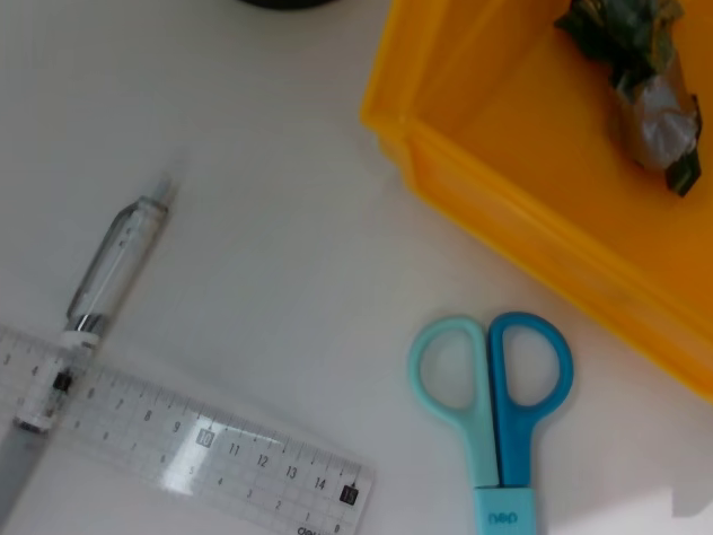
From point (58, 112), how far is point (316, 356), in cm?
Straight line: 13.4 centimeters.

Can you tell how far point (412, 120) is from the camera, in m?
Depth: 0.182 meters.

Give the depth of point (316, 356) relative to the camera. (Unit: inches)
Roughly 9.0 inches.

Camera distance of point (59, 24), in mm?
That's 267 millimeters.

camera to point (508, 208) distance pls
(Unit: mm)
The depth is 177 millimeters.

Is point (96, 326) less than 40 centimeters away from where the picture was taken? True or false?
true

